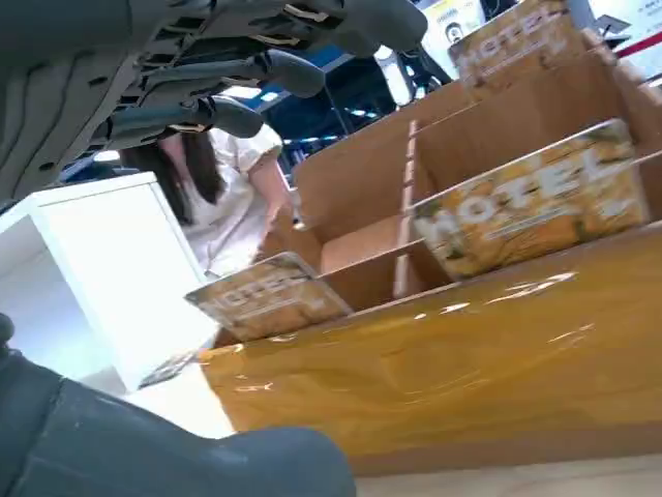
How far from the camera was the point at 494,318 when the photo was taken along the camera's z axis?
13.8 cm

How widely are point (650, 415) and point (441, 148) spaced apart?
0.155m

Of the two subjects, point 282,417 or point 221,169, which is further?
point 221,169

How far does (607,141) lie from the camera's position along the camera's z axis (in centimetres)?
10.4

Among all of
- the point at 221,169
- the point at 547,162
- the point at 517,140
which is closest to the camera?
the point at 547,162

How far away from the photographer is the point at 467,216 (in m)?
0.122

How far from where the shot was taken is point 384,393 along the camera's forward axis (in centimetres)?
16.0

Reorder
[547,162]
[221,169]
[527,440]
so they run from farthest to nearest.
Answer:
[221,169]
[527,440]
[547,162]

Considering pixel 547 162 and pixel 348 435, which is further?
pixel 348 435

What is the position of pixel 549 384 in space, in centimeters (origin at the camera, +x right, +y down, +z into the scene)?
(6.6, 4.1, 13.9)

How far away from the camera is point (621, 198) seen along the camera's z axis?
0.376 ft

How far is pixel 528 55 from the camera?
0.706 feet

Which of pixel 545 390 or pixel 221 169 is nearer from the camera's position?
pixel 545 390

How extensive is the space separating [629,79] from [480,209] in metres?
0.109

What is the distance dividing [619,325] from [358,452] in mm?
101

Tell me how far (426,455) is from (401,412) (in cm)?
2.0

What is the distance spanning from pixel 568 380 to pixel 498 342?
0.022 meters

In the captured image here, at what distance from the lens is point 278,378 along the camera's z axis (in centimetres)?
17.4

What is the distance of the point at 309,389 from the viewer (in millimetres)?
170

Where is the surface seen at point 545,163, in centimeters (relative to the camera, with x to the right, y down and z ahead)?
(5.0, -2.0, 10.9)

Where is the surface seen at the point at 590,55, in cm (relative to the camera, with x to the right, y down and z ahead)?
(11.7, -8.7, 20.9)

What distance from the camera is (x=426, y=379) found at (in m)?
0.152

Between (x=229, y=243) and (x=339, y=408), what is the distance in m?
0.805
